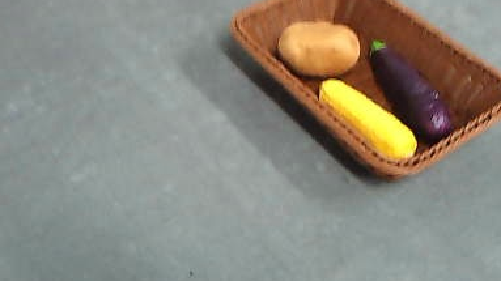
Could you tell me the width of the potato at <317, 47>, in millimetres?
67 millimetres
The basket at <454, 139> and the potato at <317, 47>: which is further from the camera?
the potato
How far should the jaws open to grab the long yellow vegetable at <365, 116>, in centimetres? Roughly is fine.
3 centimetres
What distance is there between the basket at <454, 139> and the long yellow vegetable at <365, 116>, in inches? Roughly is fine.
3 inches
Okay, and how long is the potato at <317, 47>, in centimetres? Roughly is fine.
10 centimetres
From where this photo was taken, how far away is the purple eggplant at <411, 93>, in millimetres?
647 millimetres
